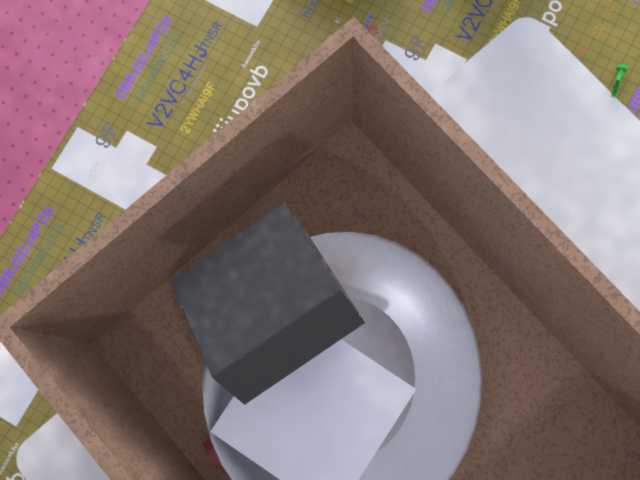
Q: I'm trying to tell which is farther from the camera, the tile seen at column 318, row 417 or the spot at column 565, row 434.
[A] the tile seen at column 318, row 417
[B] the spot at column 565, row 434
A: [B] the spot at column 565, row 434
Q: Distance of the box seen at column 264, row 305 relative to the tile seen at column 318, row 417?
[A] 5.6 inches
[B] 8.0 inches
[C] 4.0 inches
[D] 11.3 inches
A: [C] 4.0 inches
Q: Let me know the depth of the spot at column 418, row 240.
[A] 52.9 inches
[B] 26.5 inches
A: [B] 26.5 inches
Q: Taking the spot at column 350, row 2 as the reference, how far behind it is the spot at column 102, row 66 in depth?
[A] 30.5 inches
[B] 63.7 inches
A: [A] 30.5 inches
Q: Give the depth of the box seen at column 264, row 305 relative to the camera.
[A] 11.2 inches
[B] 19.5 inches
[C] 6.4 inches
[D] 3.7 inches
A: [B] 19.5 inches
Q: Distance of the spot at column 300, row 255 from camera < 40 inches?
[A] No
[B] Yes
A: [B] Yes
